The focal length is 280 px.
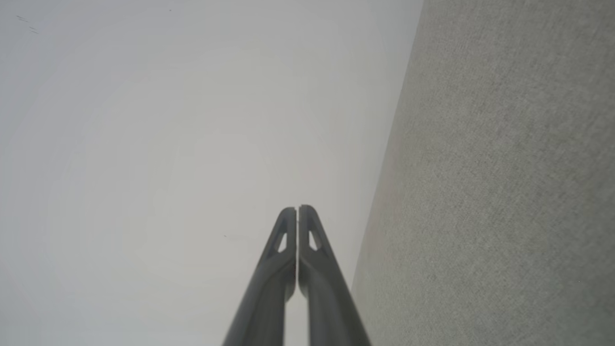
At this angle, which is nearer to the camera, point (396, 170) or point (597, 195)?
point (597, 195)

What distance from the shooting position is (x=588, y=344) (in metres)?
0.128

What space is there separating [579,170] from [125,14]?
56.4 cm

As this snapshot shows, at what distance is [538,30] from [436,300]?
0.716ft

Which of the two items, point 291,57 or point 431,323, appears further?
point 291,57

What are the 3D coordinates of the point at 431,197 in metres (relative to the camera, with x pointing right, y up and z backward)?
(0.116, -0.022, -0.267)

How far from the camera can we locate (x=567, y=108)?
139mm

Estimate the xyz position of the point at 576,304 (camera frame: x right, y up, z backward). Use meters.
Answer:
(0.128, -0.063, -0.135)

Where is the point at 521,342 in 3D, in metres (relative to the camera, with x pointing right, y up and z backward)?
(0.124, -0.098, -0.165)

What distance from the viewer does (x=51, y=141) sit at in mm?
482

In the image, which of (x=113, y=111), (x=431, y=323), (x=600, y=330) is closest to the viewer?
(x=600, y=330)

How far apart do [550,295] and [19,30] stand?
0.707 meters

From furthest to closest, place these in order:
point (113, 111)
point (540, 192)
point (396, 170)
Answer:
point (113, 111) > point (396, 170) > point (540, 192)

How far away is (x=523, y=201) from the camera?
16.5cm

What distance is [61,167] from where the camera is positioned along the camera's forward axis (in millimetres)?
506

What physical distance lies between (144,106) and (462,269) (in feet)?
1.706

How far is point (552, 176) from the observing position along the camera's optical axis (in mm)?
147

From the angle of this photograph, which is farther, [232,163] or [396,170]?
[232,163]

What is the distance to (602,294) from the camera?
12.3 cm

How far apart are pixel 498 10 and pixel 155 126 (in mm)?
514

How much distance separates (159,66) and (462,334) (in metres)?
0.536

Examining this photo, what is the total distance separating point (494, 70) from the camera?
18.9 cm

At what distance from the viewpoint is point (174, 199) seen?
1.850 ft
